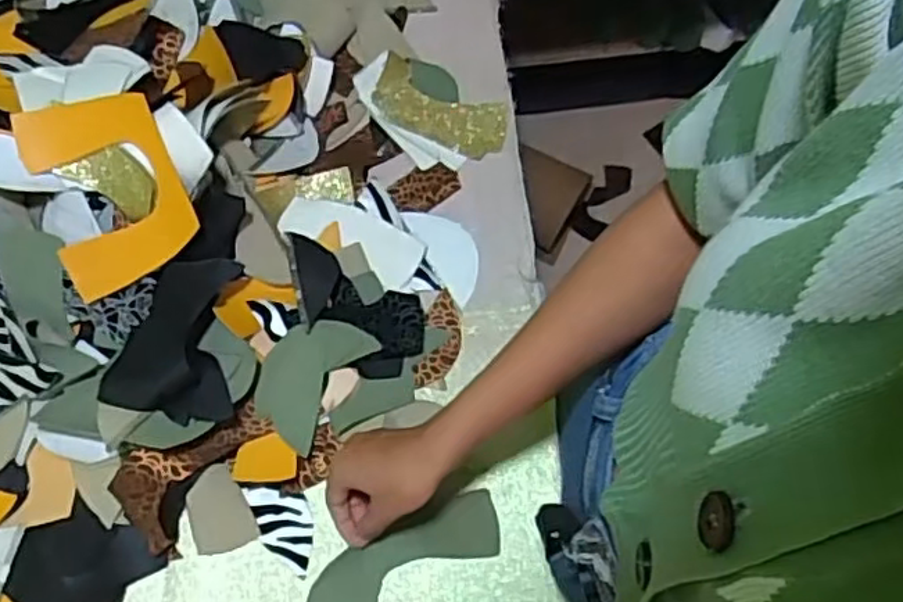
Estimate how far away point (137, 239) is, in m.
0.645
